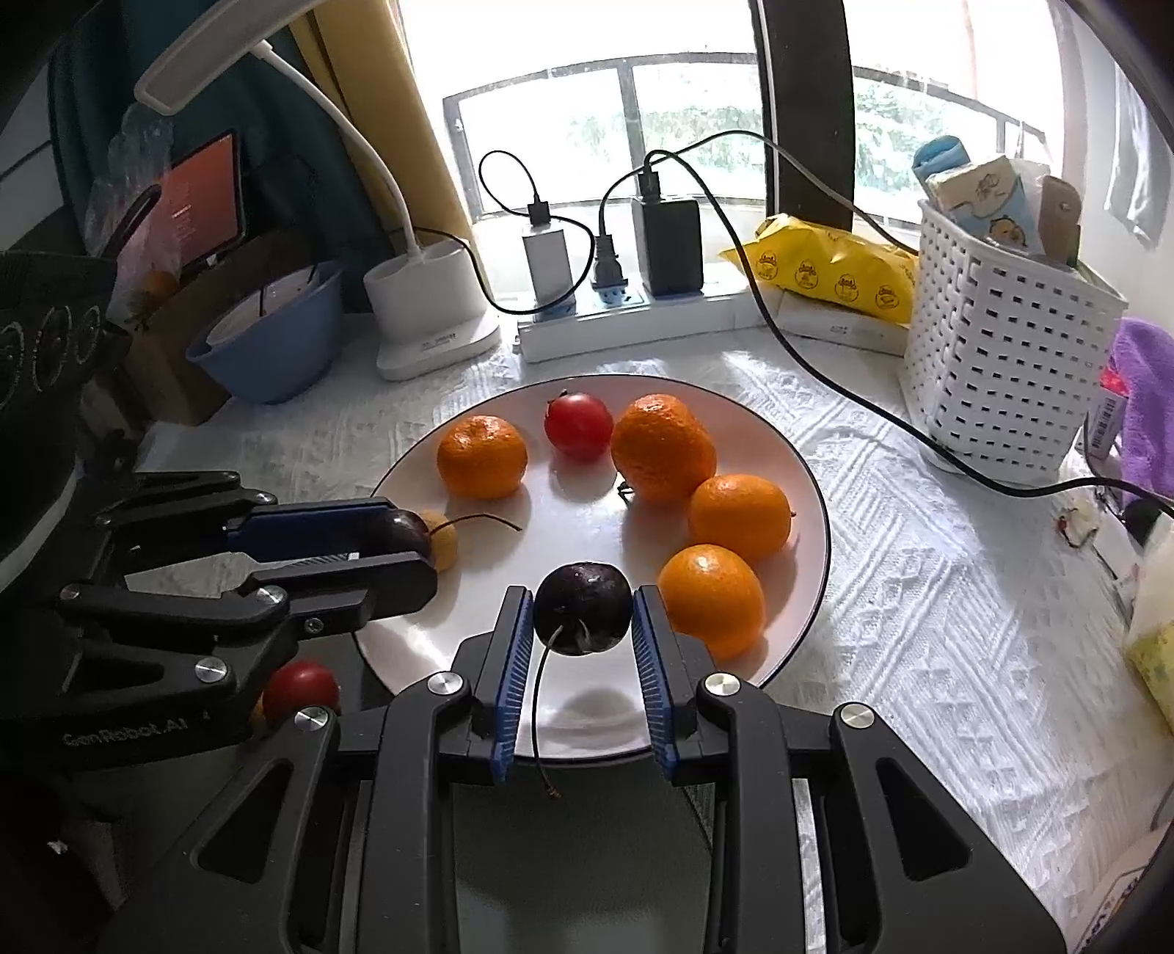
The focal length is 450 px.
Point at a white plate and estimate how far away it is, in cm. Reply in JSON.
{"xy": [808, 500], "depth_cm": 14.6}
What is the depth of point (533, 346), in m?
0.292
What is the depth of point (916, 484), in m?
0.170
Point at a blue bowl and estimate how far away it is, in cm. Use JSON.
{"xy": [272, 346], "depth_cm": 27.9}
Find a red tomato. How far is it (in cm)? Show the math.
Position in the image: (578, 426)
Edge pixels: (570, 462), (585, 393)
Span in the image = sqrt((585 - 570)**2 + (462 - 393)**2) = 71 px
Physical span ~ 3.2 cm
Depth = focal length * physical span / span in the image = 450 * 3.2 / 71 = 20.3 cm
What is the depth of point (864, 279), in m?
0.224
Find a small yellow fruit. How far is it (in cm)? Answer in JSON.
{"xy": [445, 541], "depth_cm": 16.7}
